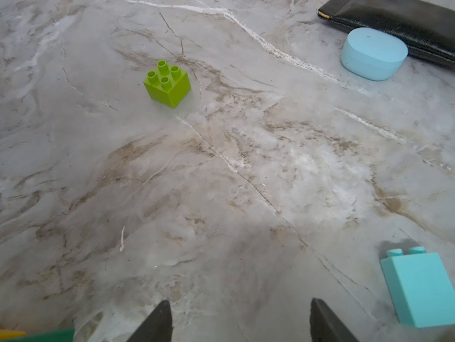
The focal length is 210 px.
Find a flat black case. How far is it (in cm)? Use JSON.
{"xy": [413, 32], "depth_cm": 21.9}
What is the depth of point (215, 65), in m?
0.24
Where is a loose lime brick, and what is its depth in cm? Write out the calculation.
Pixel: (167, 84)
Opposite edges: (159, 101), (175, 66)
Apparent span = sqrt((175 - 159)^2 + (101 - 66)^2) = 38 px
Actual span ≈ 3.6 cm
Distance = focal length * actual span / apparent span = 210 * 3.6 / 38 = 19.9 cm
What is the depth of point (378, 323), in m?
0.14
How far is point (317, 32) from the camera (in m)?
0.26
